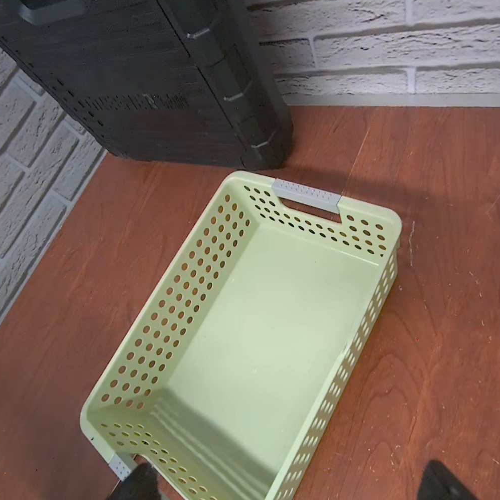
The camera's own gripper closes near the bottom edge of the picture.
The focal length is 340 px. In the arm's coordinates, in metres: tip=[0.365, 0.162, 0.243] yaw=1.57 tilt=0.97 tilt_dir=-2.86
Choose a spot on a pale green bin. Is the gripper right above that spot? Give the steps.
Pale green bin: pixel (214, 396)
Spot straight below the gripper: (387, 466)
Offset right in the image ≈ -0.180 m
Offset up in the image ≈ 0.066 m
Image right, in the arm's axes = (cos(yaw), sin(yaw)) = (cos(1.57), sin(1.57)) = (0.001, 1.000)
Image up, in the arm's axes = (-sin(yaw), cos(yaw)) = (-1.000, 0.001)
Move = offset right × image right + offset up × image up = -0.180 × (0.001, 1.000) + 0.066 × (-1.000, 0.001) = (-0.066, -0.180) m
Target = tip + move = (0.365, 0.162) + (-0.066, -0.180) = (0.299, -0.018) m
Distance to move = √((-0.066)² + (-0.180)²) = 0.192 m
Lined up (within 0.02 m)? 0.192 ≥ 0.02, so no
